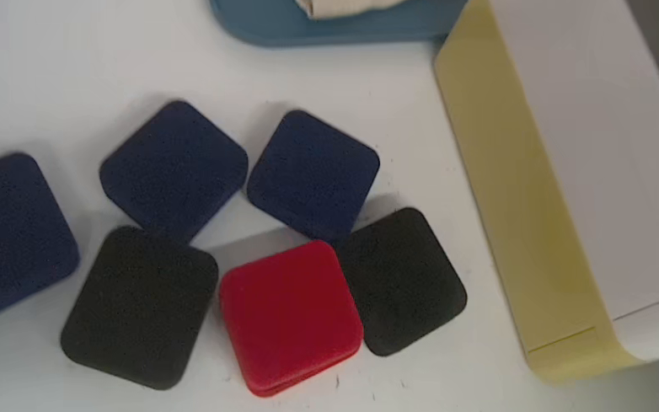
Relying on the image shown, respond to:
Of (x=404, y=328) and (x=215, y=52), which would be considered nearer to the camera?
(x=404, y=328)

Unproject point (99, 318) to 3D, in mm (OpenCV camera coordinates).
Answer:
(-105, 48, 261)

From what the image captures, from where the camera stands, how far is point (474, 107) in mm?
314

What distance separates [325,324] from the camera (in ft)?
0.917

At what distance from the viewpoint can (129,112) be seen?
1.041 ft

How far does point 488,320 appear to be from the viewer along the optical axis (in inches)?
12.62

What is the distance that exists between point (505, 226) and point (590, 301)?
62mm

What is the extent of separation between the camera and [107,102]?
317mm

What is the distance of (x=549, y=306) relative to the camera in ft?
0.921

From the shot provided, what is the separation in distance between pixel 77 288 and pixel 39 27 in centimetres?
15.2

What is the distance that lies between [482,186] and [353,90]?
0.099m

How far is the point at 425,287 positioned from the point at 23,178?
0.210 meters

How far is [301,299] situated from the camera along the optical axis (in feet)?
0.923

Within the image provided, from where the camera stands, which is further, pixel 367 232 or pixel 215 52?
pixel 215 52

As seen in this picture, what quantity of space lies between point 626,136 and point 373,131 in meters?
0.156

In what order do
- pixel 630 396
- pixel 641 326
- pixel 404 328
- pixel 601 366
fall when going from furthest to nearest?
pixel 630 396 → pixel 404 328 → pixel 601 366 → pixel 641 326

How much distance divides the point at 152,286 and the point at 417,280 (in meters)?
0.134

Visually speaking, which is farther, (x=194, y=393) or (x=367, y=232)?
(x=367, y=232)

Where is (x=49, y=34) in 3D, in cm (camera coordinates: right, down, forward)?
(-16.5, -9.5, 32.5)

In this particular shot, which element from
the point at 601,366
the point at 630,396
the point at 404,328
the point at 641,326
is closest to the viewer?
the point at 641,326

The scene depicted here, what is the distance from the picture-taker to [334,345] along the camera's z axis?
27.7 cm

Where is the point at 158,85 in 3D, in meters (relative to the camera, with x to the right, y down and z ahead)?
(-0.100, -0.066, 0.328)

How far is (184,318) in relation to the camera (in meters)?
0.268
